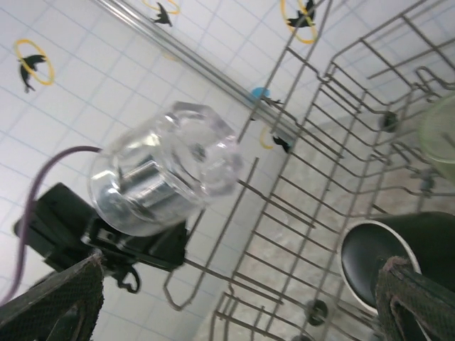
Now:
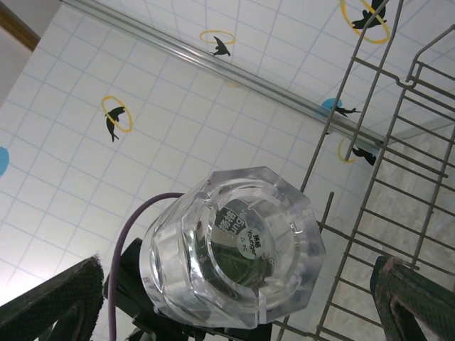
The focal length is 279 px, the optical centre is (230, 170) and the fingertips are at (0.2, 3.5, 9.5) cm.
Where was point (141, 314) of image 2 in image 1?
[56, 251]
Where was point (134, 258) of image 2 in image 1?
[56, 198]
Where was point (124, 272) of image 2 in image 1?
[47, 208]
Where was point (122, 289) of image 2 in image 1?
[37, 229]
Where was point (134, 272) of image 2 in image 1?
[55, 210]
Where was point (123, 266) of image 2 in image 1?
[46, 203]
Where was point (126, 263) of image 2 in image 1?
[47, 202]
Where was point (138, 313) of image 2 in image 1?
[53, 251]
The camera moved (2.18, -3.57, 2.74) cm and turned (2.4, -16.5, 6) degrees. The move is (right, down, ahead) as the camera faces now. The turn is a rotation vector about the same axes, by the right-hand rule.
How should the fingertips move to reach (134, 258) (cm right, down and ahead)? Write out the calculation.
In image 1: (56, 198)
Lens distortion: small
Corrected for the turn = (56, 198) rotated by (-2.4, 16.5, -6) degrees = (156, 218)
Shift in y = 218 - 258 = -40 px
Pixels from centre = 218 - 170 = 48 px
Depth = (focal length * move down - pixels from centre * move ahead) / shift = (279 * (-3.57) - 48 * 2.74) / (-40) = (-996.03 - 131.52) / (-40) = -1127.55 / (-40) = 28.2 cm
Right of the camera = (x - centre x) * depth / focal length = (134 - 230) * 28.2 / 279 = -9.7 cm
Down from the camera = (y - centre y) * depth / focal length = (258 - 170) * 28.2 / 279 = 8.9 cm
Offset = (right, down, depth) - fingertips = (-9.7, 8.9, 28.2) - (0.2, 3.5, 9.5) = (-9.9, 5.4, 18.7) cm
If I closed now, would that point be between the fingertips? no
